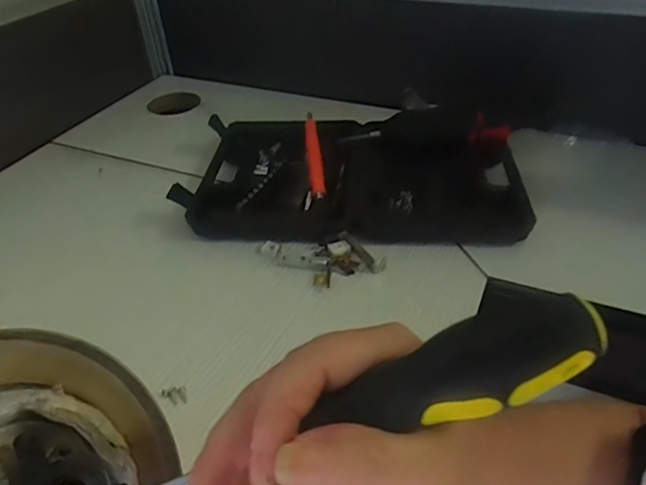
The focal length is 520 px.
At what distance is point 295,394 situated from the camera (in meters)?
0.160

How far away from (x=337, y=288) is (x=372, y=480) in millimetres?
313

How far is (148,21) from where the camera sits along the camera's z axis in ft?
2.713

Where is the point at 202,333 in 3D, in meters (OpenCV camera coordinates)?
(-0.099, 0.075, 0.424)

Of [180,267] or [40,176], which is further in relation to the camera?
[40,176]

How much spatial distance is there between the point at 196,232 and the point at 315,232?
123mm

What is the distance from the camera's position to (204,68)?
0.875m

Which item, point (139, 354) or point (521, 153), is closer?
point (139, 354)

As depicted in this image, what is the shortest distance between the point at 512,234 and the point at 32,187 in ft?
1.786

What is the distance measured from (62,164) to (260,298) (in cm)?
37.4

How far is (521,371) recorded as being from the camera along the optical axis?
0.159m

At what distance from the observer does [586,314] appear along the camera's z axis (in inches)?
6.27

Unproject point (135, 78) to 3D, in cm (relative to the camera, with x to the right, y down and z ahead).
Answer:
(-31.6, -27.6, 86.9)

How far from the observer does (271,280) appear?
469 mm

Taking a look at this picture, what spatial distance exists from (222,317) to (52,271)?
204mm

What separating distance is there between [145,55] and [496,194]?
2.065 feet

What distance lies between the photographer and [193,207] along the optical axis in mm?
528

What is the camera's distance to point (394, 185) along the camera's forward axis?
1.855 ft

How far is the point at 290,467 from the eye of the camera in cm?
14.3

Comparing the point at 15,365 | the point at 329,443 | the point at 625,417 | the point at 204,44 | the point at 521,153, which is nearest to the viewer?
the point at 329,443

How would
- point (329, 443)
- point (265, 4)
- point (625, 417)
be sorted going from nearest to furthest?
point (329, 443) → point (625, 417) → point (265, 4)

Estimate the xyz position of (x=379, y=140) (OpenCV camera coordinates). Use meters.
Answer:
(0.065, -0.117, 0.595)
